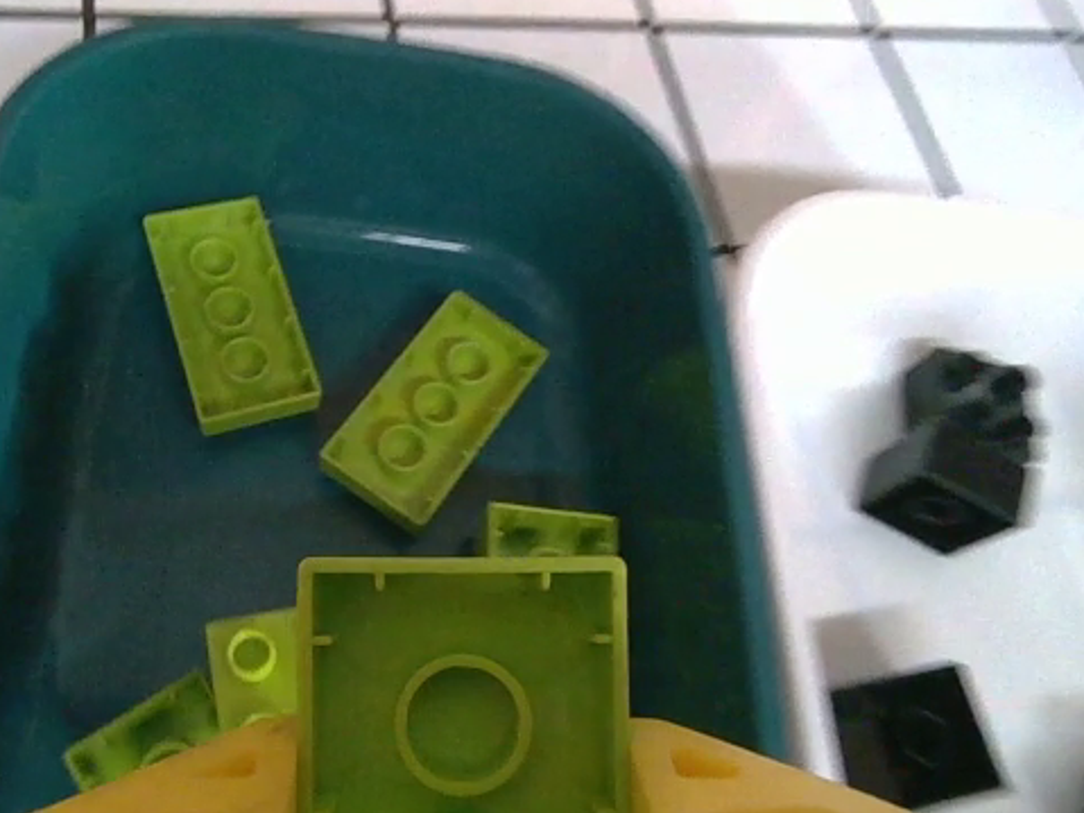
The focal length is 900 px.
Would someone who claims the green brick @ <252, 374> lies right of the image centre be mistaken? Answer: yes
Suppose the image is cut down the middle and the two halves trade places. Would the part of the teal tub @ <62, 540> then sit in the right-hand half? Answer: yes
